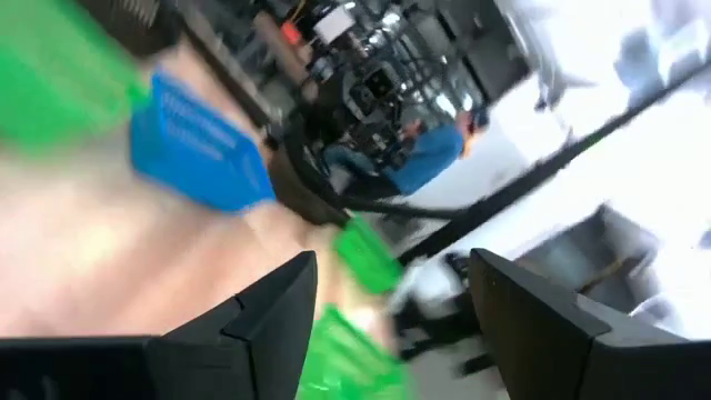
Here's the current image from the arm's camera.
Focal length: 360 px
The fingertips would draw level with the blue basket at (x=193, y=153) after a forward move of 23.8 centimetres.
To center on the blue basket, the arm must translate left.
